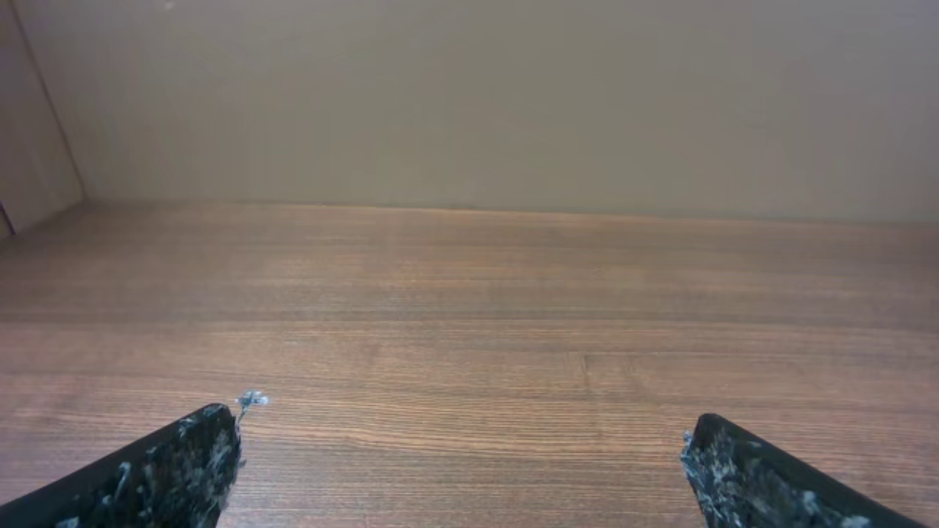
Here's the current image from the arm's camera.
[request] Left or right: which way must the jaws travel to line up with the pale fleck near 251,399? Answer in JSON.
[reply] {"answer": "left"}
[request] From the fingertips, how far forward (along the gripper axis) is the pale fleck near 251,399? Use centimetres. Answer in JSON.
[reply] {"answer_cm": 18.3}
